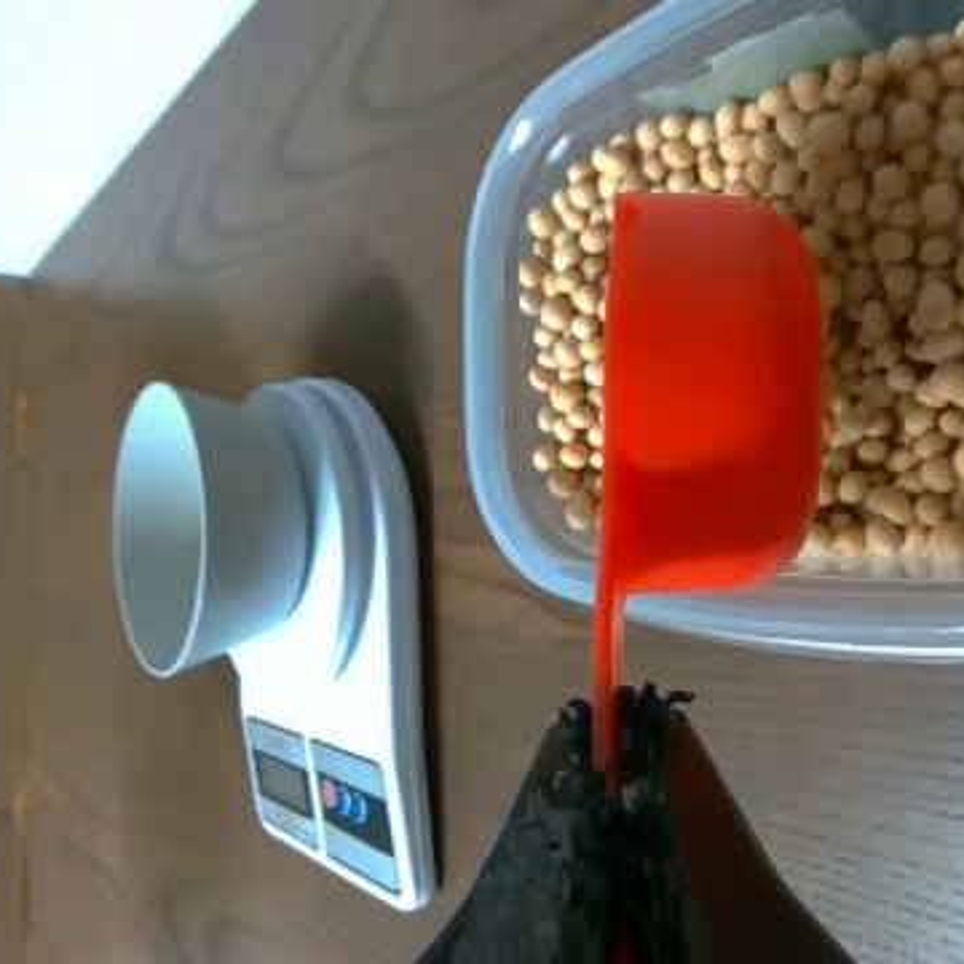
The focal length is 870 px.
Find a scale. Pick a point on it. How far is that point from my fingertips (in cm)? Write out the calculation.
Where the fingertips would meet: pixel (594, 797), depth ≈ 9.5 cm
Scale: pixel (328, 670), depth ≈ 36.8 cm
Ahead = object depth − fingertip depth = 36.8 − 9.5 = 27.3 cm
Right of the fingertips ≈ -11.4 cm
Down from the fingertips ≈ 4.7 cm
Distance = √(ahead² + right² + down²) = √(27.3² + (-11.4)² + 4.7²) = 30.0 cm
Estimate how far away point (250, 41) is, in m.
0.514
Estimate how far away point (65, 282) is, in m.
0.853
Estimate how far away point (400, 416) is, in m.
0.380
